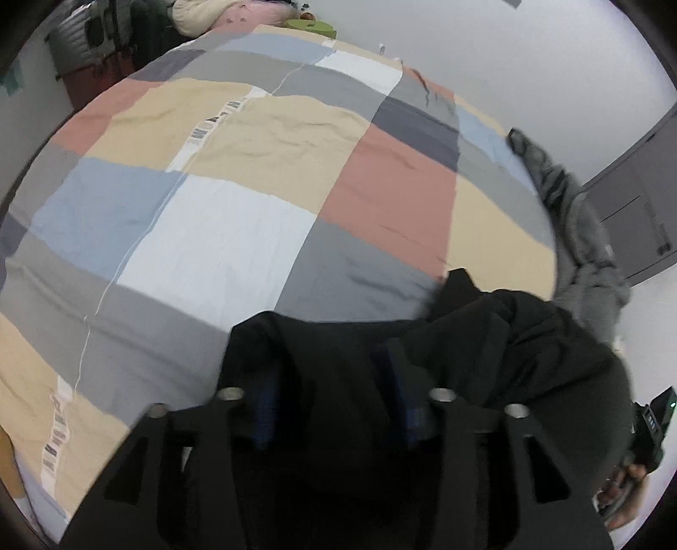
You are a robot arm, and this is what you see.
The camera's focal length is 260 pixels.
Which is the more distant of the spot at pixel column 224, row 231 and the spot at pixel column 372, row 147?
the spot at pixel column 372, row 147
Which is the more distant of the spot at pixel column 331, row 122 and the spot at pixel column 303, row 236?
the spot at pixel column 331, row 122
Which is the more distant of the spot at pixel column 518, row 322 and the spot at pixel column 463, row 240?
the spot at pixel column 463, row 240
From this vantage point, how far off is the spot at pixel column 166, row 342? Give it in m.
~0.196 meters
